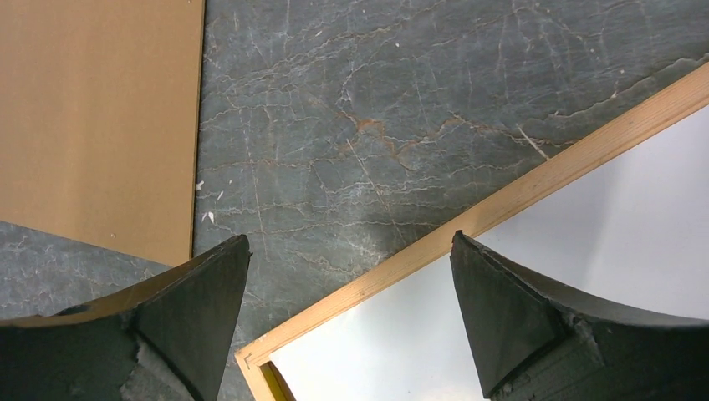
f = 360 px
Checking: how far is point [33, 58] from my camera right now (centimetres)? Point [33, 58] sits about 33.5 cm away.
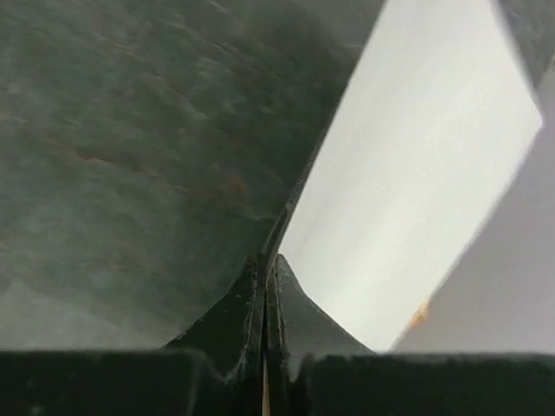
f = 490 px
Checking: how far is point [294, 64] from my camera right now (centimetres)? Point [294, 64] sits about 33.1 cm away.
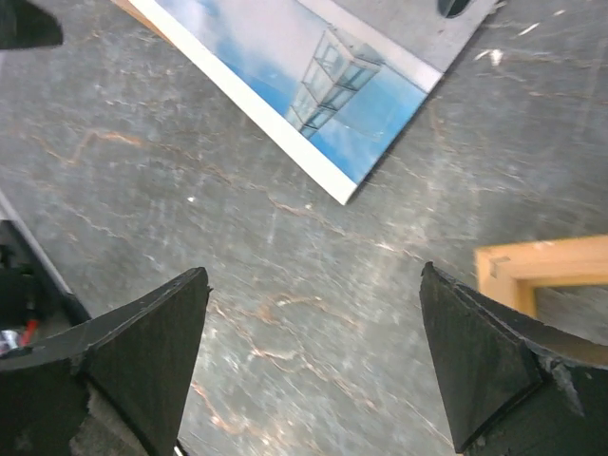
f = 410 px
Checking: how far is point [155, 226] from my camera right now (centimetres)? Point [155, 226] sits about 33.4 cm away.
